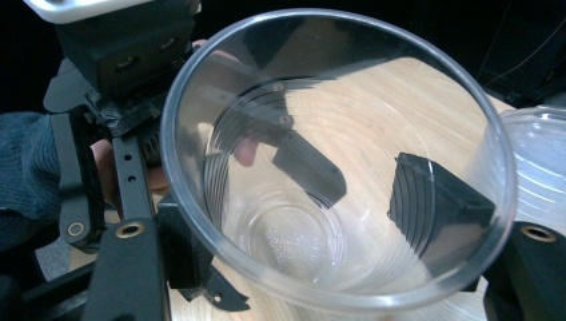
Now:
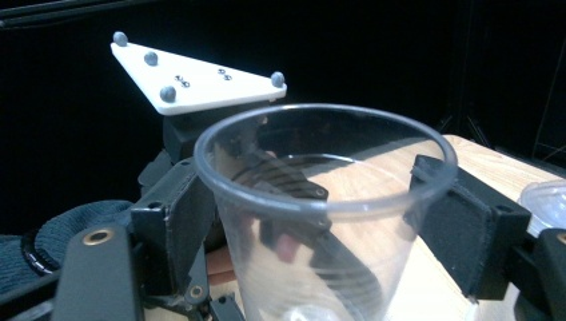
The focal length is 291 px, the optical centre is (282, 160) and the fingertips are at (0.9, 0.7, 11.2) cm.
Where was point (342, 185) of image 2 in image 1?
[300, 106]
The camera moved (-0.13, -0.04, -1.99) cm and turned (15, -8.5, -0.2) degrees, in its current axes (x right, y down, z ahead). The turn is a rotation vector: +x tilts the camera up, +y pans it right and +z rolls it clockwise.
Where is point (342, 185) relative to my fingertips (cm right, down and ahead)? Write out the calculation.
In image 1: (300, 106)
Lens distortion: small
Corrected for the turn = (300, 106) rotated by (-15, 8.5, 0.2) degrees = (344, 183)
Disparity in x = 344 - 342 = 2 px, too small to triangulate
Depth ~ 11.6 cm
Right of the camera = (x - centre x) * depth / focal length = (342 - 282) * 11.6 / 291 = 2.4 cm
Down from the camera = (y - centre y) * depth / focal length = (185 - 160) * 11.6 / 291 = 1.0 cm
From the fingertips = (right, down, depth) - fingertips = (2.4, 1.0, 11.6) - (0.9, 0.7, 11.2) = (1.5, 0.3, 0.4) cm
Between the fingers? yes
